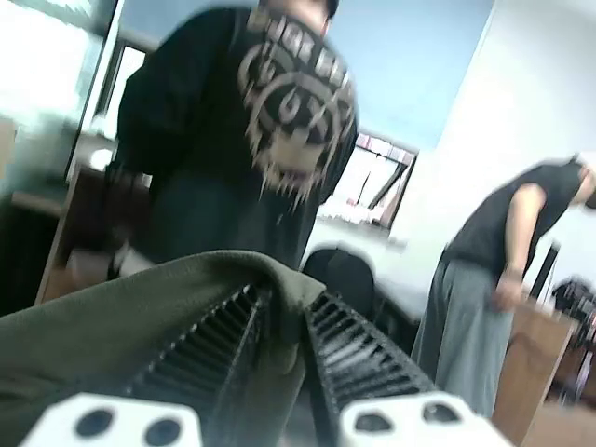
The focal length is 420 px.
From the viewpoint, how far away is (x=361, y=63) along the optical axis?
250.2 centimetres

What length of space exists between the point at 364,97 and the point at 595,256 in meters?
1.77

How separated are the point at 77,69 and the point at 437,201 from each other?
6.943 ft

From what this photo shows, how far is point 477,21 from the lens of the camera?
258.9 centimetres

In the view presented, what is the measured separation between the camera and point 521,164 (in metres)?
2.78

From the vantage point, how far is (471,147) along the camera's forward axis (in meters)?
2.70

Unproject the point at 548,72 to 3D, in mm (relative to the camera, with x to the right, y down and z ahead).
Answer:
(1644, -931, 2722)

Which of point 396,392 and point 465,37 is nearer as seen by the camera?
point 396,392

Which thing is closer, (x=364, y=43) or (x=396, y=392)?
(x=396, y=392)

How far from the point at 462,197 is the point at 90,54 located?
2.25 m

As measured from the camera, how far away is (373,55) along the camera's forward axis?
2507 mm

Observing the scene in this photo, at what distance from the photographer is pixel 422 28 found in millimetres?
2535

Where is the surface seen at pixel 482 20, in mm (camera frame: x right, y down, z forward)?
(1161, -1204, 2594)

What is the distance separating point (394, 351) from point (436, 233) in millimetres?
2786

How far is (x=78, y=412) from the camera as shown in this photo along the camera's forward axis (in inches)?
2.86

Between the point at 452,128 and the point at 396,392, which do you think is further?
the point at 452,128

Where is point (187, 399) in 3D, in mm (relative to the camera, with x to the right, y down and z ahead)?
(-21, 36, 83)

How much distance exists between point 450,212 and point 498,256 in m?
1.45

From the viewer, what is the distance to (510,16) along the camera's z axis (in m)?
2.62

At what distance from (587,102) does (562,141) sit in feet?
1.00

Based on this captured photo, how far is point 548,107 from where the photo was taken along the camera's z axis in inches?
108.62
